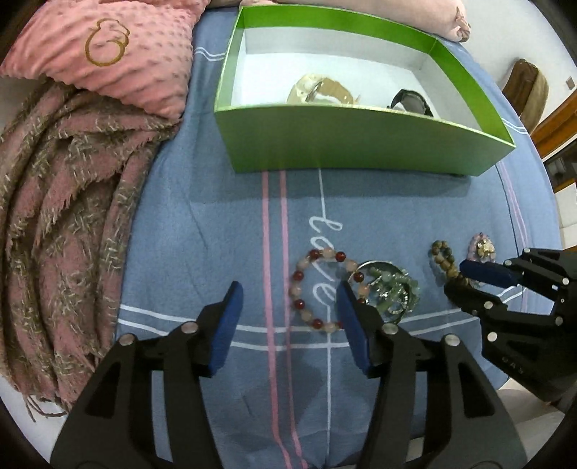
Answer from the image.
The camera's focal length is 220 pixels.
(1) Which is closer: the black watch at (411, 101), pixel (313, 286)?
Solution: pixel (313, 286)
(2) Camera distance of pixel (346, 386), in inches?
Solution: ~5.3 in
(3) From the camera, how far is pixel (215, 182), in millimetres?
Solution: ~168 mm
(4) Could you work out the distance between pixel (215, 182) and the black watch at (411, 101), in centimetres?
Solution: ~21.3 cm
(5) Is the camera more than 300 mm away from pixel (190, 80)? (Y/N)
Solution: N
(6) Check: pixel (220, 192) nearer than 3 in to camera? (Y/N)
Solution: N
